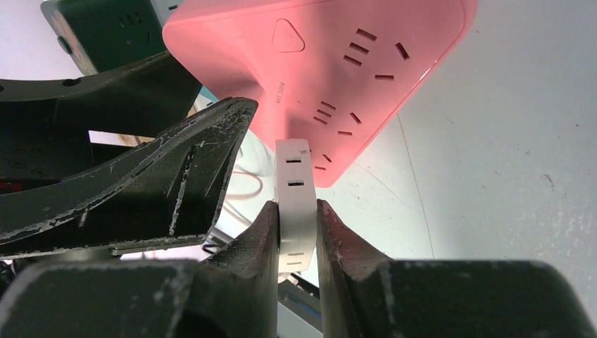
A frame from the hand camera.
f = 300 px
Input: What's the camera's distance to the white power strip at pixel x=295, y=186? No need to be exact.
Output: 14 cm
